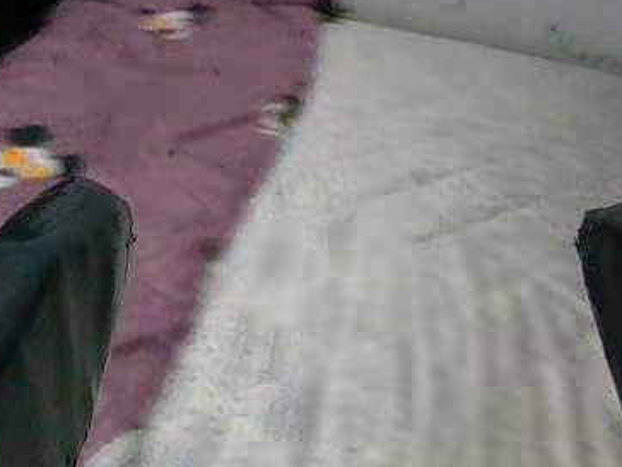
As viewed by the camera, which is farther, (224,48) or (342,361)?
(224,48)

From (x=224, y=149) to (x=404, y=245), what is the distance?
241 mm

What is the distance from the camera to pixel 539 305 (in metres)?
0.723

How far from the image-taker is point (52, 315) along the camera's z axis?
2.83 inches

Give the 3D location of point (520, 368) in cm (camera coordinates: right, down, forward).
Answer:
(18.9, 12.2, 64.4)

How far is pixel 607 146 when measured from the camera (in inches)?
41.74

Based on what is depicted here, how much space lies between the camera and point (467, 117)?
1.068 m

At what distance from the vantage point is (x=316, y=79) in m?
1.094

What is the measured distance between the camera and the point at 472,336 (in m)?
0.670

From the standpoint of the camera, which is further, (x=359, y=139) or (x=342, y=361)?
(x=359, y=139)

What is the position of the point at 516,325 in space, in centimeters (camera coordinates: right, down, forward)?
(20.1, 9.0, 69.3)

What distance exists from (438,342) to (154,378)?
261 millimetres

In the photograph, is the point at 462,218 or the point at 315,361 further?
the point at 462,218

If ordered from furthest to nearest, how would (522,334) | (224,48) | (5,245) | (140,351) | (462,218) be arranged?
(224,48) > (462,218) > (522,334) > (140,351) > (5,245)

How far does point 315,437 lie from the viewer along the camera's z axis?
0.549 meters

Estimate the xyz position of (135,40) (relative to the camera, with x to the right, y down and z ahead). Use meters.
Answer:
(-0.264, -0.289, 1.022)

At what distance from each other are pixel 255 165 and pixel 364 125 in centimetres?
22.4

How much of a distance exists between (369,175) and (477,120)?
276mm

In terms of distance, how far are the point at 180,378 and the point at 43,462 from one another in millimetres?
514

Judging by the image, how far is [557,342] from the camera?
26.84 inches

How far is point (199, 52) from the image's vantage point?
102.8 centimetres

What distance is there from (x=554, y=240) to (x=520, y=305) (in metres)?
0.145

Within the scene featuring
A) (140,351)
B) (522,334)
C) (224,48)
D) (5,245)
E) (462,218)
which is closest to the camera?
(5,245)
